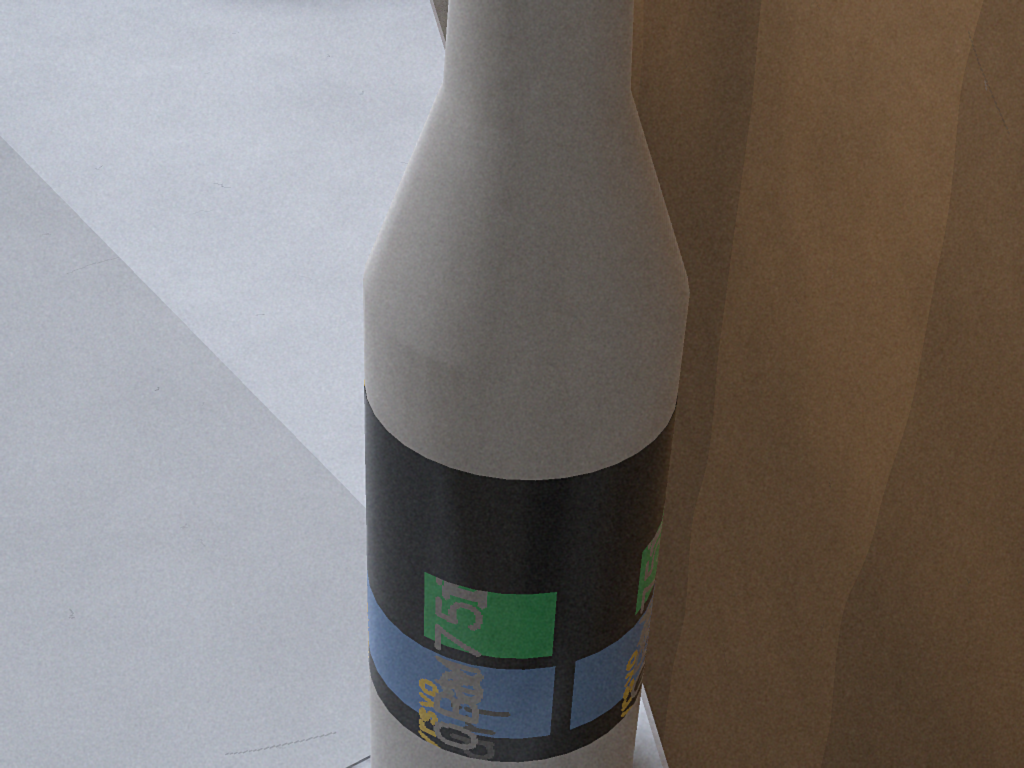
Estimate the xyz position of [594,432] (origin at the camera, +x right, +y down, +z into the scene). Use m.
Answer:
(0.015, 0.009, 0.300)

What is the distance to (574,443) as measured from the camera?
300 mm

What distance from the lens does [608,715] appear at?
35.2cm

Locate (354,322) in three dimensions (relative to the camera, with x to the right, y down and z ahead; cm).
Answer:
(-5.0, -2.0, 54.3)

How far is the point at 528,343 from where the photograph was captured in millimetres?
288

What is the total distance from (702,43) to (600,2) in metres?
0.552

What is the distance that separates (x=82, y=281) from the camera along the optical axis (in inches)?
21.80

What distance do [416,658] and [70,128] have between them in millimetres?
364

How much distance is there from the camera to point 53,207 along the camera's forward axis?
590 mm

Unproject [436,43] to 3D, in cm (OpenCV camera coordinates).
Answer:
(-3.1, -14.1, 70.7)

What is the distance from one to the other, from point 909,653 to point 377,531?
0.322 m

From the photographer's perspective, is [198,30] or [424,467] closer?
[424,467]

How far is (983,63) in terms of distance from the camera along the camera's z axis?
510mm

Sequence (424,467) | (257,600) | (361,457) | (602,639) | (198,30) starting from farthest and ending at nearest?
(198,30)
(361,457)
(257,600)
(602,639)
(424,467)

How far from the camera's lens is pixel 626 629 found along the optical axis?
0.340m

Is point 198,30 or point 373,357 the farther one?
point 198,30

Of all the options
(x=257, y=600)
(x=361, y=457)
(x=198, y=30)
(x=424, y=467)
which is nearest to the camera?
(x=424, y=467)

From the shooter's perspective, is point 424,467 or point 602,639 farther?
point 602,639

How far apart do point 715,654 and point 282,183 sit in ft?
1.220

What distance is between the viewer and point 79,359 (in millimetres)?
520

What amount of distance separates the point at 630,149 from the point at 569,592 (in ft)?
0.284

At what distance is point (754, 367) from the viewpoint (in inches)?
29.87

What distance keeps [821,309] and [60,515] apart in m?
0.324
